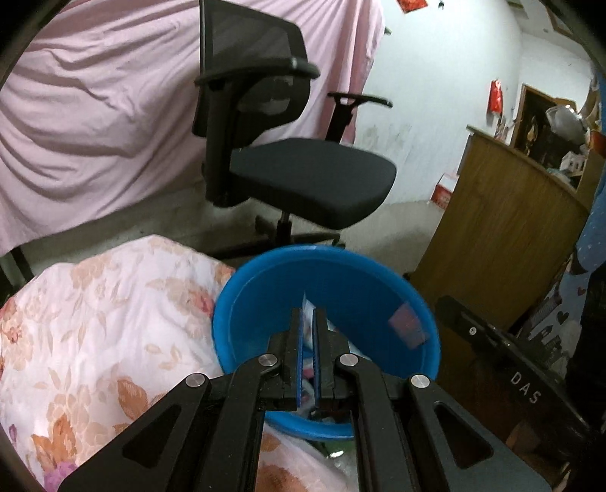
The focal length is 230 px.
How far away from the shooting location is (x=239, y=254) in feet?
2.833

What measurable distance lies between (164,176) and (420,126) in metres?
1.568

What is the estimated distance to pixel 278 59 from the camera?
21.1cm

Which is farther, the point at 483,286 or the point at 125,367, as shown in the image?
the point at 483,286

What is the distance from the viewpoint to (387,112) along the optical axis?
1.108 meters

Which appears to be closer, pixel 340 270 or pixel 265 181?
pixel 340 270

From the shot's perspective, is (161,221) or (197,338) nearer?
(197,338)

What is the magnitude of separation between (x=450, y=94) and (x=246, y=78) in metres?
1.808

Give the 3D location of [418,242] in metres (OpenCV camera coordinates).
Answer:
(0.706, -0.080, 1.317)

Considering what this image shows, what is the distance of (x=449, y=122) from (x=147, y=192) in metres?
2.070

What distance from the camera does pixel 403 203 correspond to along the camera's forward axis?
171.1 centimetres

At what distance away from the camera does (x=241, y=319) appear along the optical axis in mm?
269

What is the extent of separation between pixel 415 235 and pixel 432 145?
0.786m

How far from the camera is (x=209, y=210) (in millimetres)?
1019

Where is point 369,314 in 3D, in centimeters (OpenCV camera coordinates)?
(10.2, 9.3, 34.9)

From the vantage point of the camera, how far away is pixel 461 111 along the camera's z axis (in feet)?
4.467

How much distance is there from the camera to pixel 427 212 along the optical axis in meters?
1.683
